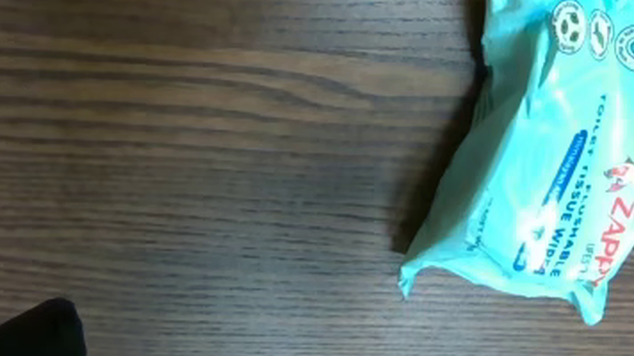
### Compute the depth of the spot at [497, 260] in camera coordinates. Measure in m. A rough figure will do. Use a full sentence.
The camera sees the spot at [497, 260] at a depth of 0.18 m.

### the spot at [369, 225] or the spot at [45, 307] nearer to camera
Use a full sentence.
Of the spot at [369, 225] and the spot at [45, 307], nearest the camera position is the spot at [45, 307].

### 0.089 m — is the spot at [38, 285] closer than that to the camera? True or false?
False

